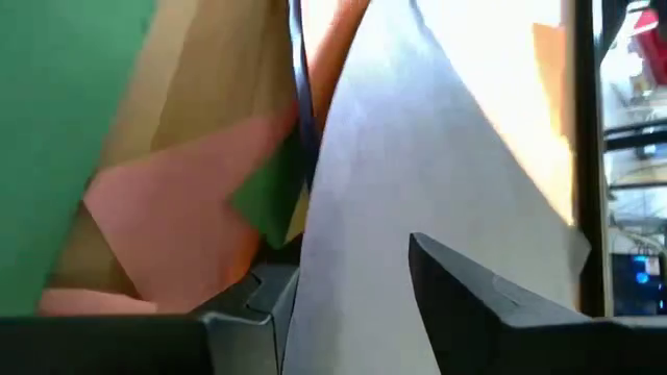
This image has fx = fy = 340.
**Can you tell me which is farther away, the surface at x=420, y=353 or the surface at x=169, y=251? Tell me briefly.**
The surface at x=420, y=353 is further away.

**Is the surface at x=83, y=313 at less than 4.5 cm from the camera? Answer yes or no.**
No.

**How far does the surface at x=411, y=164 lie from the point of view of this shot? (Unit: cm) Tell me briefly.**
18.8 cm.

